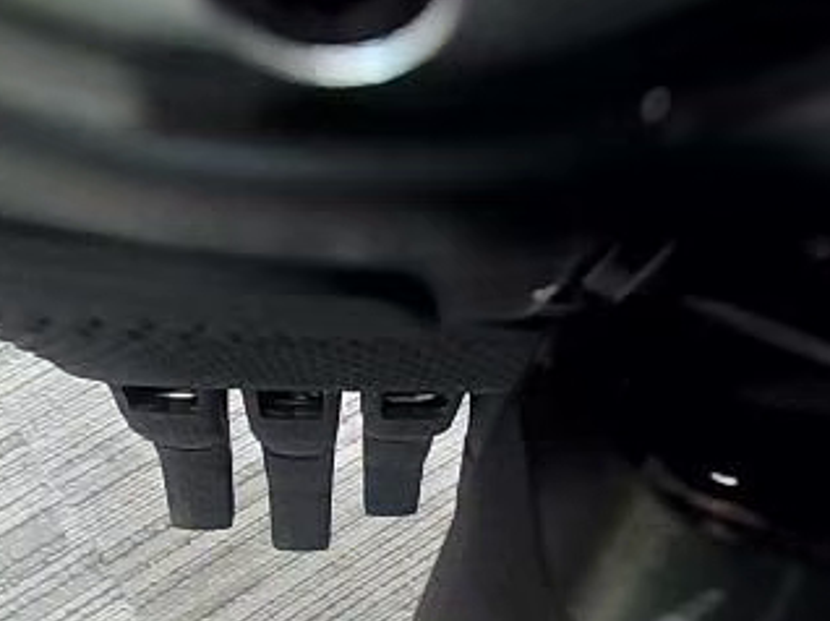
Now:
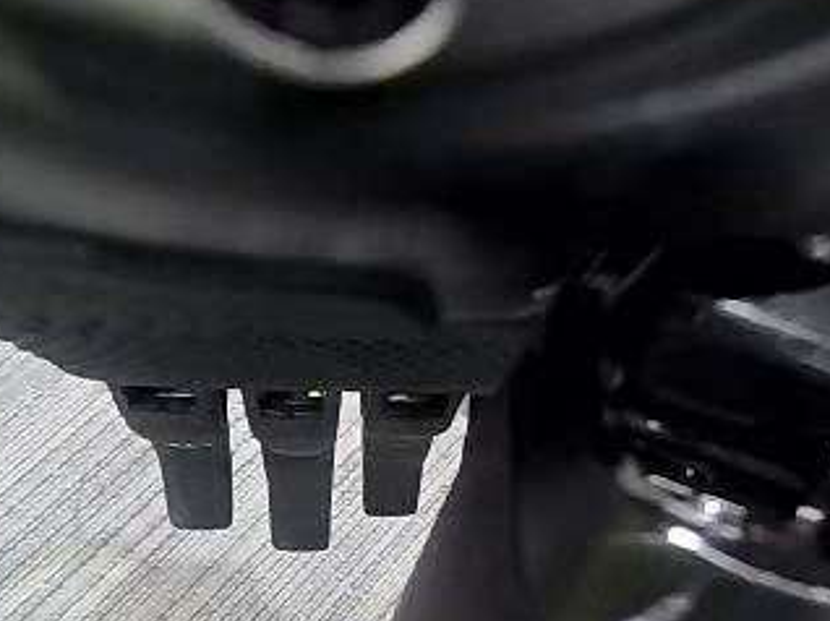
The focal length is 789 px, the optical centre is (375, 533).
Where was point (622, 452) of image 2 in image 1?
on the gripper
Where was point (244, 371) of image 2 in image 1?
on the gripper
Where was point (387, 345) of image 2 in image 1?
on the gripper
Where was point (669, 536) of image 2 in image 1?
moved
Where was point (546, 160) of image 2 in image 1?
on the gripper
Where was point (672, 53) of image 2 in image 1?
on the gripper
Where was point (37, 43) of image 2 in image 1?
on the gripper
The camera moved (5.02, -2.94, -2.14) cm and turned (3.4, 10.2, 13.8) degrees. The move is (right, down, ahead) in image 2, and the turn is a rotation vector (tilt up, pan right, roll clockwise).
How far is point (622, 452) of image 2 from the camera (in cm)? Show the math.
In image 1: it moves with the camera, so can't triangulate
Estimated depth ~ 6.5 cm
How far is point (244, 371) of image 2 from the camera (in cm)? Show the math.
In image 1: it moves with the camera, so can't triangulate
Estimated depth ~ 8.4 cm
